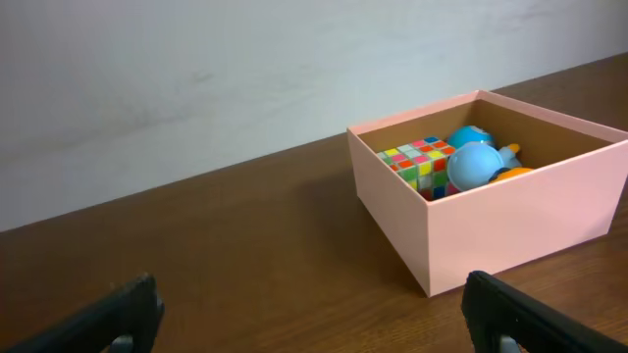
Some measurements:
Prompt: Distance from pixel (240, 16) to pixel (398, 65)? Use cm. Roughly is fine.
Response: 30 centimeters.

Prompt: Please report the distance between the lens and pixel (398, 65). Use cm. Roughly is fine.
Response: 61 centimeters.

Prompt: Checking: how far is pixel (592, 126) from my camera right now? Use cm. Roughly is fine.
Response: 28 centimeters.

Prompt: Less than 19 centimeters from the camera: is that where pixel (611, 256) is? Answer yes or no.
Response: No.

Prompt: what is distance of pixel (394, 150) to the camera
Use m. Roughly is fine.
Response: 0.41 meters.

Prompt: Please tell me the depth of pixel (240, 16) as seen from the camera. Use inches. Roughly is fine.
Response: 20 inches.

